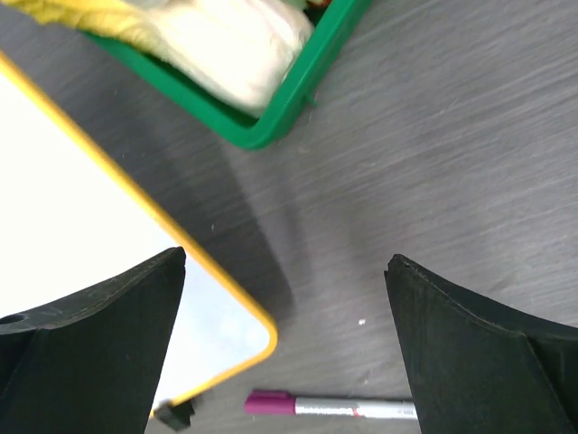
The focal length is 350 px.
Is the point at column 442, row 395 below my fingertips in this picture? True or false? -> True
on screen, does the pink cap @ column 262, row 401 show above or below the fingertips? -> Below
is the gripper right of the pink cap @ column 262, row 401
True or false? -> True
